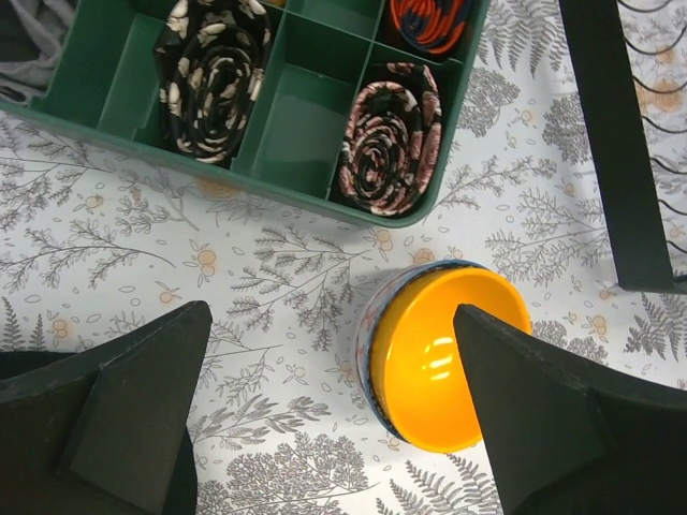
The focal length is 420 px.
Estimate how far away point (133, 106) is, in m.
0.32
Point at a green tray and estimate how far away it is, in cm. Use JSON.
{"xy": [99, 102], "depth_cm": 30.5}
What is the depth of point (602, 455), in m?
0.07
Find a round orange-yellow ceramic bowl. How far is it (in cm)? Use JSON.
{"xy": [415, 369], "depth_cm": 27.3}
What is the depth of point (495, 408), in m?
0.11
